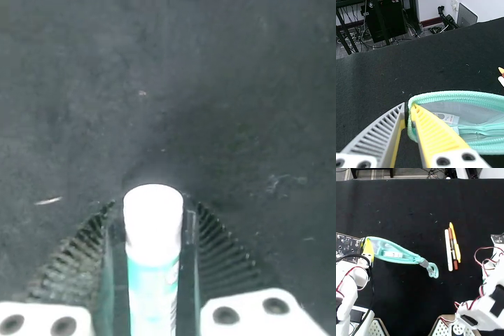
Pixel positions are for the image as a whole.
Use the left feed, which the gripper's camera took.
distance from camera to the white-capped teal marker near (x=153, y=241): 11.6 centimeters
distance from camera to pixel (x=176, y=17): 9.9 centimeters
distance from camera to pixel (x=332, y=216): 13.1 centimeters
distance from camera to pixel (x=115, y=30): 10.1 centimeters
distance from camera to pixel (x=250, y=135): 11.6 centimeters
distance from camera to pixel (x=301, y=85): 10.7 centimeters
